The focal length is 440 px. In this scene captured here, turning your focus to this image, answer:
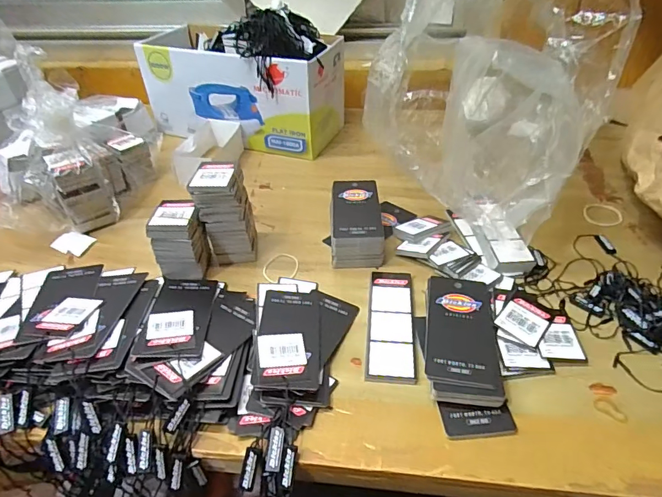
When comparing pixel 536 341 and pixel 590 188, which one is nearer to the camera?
pixel 536 341

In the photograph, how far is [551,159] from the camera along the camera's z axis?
37.7cm

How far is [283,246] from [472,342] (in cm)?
22.3

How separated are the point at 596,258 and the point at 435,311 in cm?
19.7

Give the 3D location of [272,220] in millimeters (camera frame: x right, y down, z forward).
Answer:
(-68, -33, 515)

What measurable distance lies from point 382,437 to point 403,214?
27.3 cm

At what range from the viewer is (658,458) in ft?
0.947

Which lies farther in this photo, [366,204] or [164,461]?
[366,204]

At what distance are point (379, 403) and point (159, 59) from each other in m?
0.553

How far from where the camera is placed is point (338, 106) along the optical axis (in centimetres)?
66.6

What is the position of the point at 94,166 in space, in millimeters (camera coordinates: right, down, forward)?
(-258, -89, 479)

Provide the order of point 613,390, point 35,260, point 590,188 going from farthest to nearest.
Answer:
point 590,188
point 35,260
point 613,390

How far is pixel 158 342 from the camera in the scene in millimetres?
335

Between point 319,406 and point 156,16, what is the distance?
777mm

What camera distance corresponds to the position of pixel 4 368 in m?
0.329

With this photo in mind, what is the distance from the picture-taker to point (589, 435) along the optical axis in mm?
300

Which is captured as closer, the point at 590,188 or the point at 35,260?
the point at 35,260

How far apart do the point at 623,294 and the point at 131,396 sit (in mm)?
414

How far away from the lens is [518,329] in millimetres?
358

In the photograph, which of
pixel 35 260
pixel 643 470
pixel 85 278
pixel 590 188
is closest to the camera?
pixel 643 470

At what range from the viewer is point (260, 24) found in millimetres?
551

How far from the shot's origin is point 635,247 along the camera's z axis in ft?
1.482

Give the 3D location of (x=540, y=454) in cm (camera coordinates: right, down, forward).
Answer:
(13.9, 13.6, 29.1)
